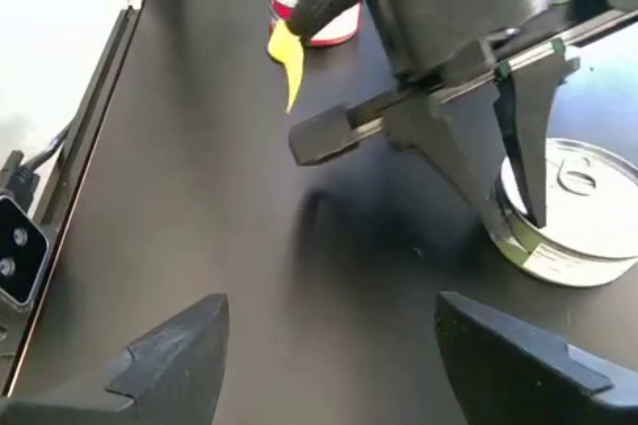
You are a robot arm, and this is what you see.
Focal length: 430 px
Robot, how far forward along the approach axis is the black frame rail at (82, 158) from your fingertips? Around 19.4cm.
Give the lateral move that would center the gripper on the black frame rail at (82, 158). Left by 15.9cm.
